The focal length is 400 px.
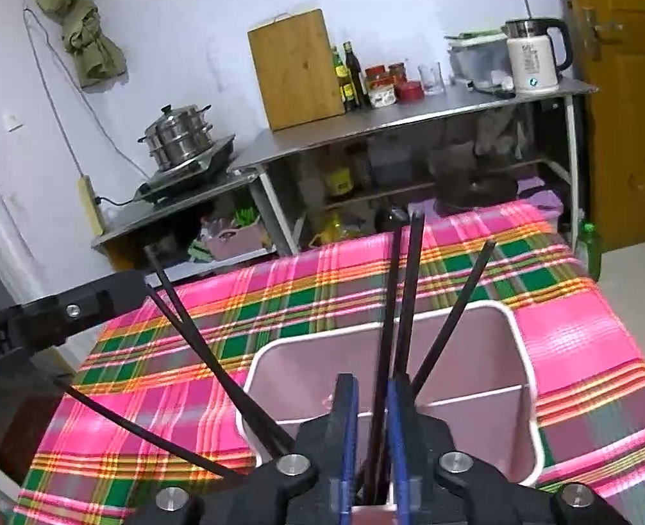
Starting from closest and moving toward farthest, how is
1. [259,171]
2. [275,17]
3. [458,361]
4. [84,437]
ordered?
[458,361] < [84,437] < [259,171] < [275,17]

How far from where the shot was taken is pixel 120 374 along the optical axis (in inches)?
20.33

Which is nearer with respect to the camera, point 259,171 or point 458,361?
point 458,361

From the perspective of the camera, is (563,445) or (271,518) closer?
(271,518)

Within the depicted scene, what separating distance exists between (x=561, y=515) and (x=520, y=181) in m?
1.427

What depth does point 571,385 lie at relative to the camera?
10.57 inches

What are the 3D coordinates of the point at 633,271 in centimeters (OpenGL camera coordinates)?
(119.6, -1.3, -118.1)

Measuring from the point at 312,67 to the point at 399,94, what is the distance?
347mm

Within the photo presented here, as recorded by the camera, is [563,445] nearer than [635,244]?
Yes

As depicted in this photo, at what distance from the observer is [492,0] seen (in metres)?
1.203

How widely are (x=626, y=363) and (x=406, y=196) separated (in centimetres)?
132.0

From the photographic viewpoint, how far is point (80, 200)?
1.301 metres

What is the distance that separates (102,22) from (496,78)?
5.485 ft

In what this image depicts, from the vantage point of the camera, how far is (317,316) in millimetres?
468

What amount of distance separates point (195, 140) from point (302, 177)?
44.5 centimetres

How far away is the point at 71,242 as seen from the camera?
1254mm

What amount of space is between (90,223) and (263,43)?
959mm

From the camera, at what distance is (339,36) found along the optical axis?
136.8 cm

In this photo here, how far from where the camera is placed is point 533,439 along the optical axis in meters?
0.152

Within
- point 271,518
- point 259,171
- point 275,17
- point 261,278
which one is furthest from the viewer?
point 275,17

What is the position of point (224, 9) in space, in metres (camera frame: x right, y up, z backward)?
(-0.427, 1.029, -1.341)

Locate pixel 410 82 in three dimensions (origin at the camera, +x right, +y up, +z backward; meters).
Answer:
(0.314, 0.688, -1.364)

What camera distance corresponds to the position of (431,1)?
4.089 feet
